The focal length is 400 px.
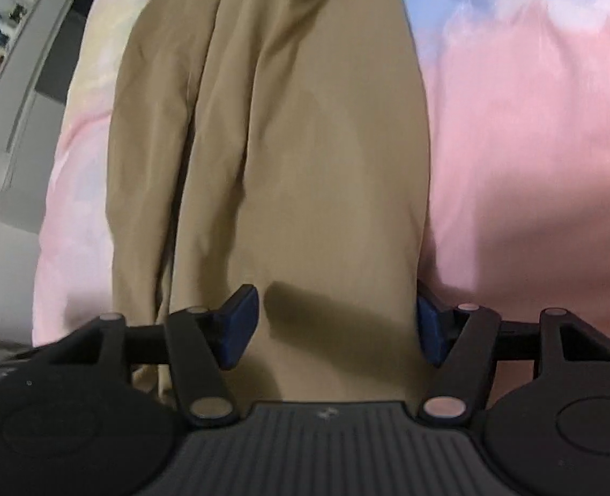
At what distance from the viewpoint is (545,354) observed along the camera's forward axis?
6.8cm

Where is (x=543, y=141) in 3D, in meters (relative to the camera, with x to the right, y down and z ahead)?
(0.083, -0.035, 0.118)

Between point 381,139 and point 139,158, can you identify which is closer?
point 381,139

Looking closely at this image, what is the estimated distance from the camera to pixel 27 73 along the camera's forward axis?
109.6cm

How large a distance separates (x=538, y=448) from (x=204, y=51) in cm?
28.1

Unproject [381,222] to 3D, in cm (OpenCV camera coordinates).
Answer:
(3.0, -1.0, 15.4)

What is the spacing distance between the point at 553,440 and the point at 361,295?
0.336ft

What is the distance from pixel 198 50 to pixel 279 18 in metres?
0.084

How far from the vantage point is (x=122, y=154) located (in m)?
0.275

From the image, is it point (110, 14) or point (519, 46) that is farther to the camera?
point (110, 14)

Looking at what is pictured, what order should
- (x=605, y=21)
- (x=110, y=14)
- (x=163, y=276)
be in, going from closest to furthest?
1. (x=605, y=21)
2. (x=163, y=276)
3. (x=110, y=14)

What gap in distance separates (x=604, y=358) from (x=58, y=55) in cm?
220.1

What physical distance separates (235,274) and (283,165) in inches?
2.33

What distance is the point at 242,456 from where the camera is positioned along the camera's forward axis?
54 millimetres

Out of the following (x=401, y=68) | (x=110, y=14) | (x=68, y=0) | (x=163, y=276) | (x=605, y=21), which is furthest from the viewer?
(x=68, y=0)

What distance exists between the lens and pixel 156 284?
23.6cm

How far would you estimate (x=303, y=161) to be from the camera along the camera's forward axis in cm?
18.4

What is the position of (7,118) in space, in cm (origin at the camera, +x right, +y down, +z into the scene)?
(-101.7, -39.4, 101.8)

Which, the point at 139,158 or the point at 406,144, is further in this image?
the point at 139,158

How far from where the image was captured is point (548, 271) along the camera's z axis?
119 mm

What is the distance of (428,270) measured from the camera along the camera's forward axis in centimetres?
15.1

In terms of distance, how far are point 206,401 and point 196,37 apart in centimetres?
26.9

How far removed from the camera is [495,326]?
8.5 centimetres
